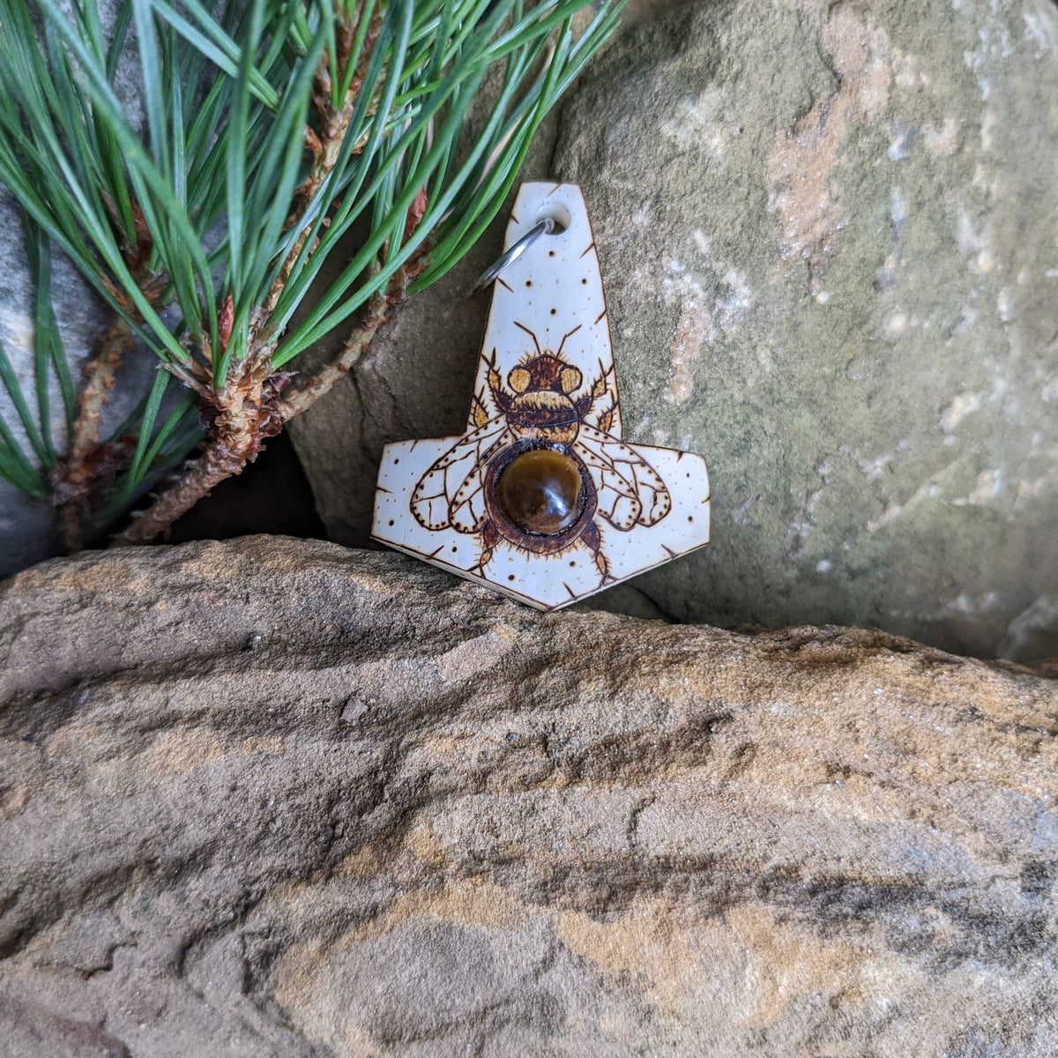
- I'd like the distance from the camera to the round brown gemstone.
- about 0.128 m
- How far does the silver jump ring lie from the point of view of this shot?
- about 0.130 m
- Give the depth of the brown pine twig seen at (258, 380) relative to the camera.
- about 0.117 m
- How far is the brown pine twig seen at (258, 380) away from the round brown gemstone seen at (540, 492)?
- about 0.034 m
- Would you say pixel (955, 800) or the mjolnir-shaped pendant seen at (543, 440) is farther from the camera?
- the mjolnir-shaped pendant seen at (543, 440)
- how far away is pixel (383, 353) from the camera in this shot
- about 0.144 m
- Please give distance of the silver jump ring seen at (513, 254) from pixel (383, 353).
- about 0.024 m
